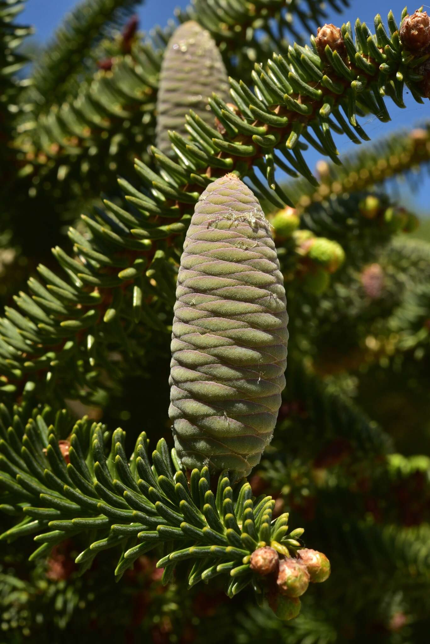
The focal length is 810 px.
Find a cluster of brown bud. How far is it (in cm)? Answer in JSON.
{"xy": [289, 577], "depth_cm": 28.0}
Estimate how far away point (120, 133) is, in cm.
55.3
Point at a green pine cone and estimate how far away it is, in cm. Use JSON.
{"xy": [228, 334], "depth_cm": 31.2}
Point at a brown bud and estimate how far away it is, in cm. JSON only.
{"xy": [292, 578], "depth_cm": 28.0}
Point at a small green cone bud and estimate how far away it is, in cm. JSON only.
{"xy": [187, 80], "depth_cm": 44.4}
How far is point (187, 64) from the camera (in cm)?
44.9
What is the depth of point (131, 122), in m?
0.55
